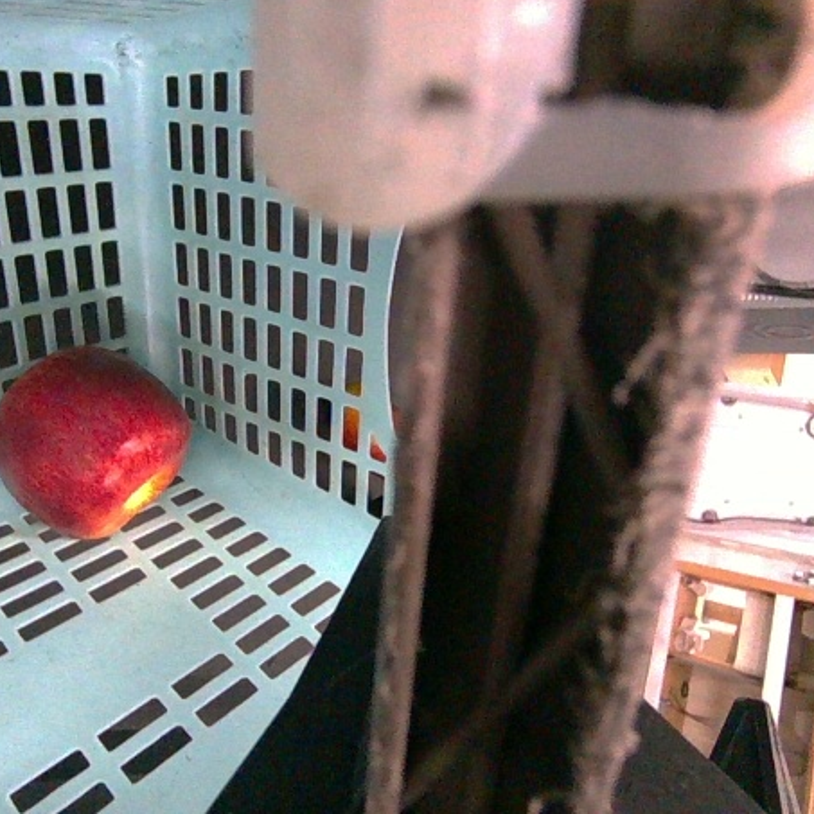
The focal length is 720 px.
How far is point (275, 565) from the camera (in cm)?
30.4
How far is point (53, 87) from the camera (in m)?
0.281
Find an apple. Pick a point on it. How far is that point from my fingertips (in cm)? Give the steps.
Where the fingertips would meet: at (426, 542), depth ≈ 10.2 cm
Apple: at (87, 442), depth ≈ 27.3 cm
Ahead = object depth - fingertip depth = 27.3 - 10.2 = 17.1 cm
Right of the fingertips ≈ -11.4 cm
Down from the fingertips ≈ -0.2 cm
Total distance = sqrt(ahead^2 + right^2 + down^2) = sqrt(17.1^2 + (-11.4)^2 + (-0.2)^2) = 20.6 cm
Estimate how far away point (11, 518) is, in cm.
32.0
